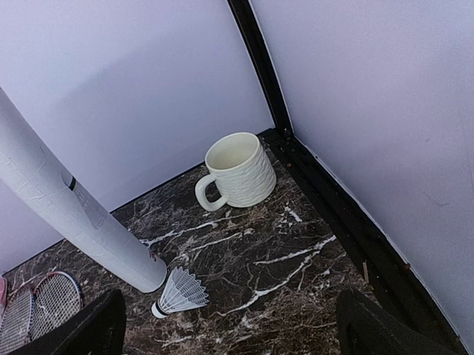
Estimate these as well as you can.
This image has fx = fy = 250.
- With image x growing to the right, if the target is the white tube at x=32, y=171 and the gripper is at the cream mug at x=254, y=173, is the error (target x minus gripper x) positive or negative?
- negative
- In pixel coordinates where y counts downward from the top row, which of the shuttlecock at x=183, y=293 or the white tube at x=32, y=171 has the larger y value?
- the shuttlecock
- Which way does the white tube at x=32, y=171 slide in the picture if it's pulled away from the shuttlecock at x=183, y=293, left or right?
- left
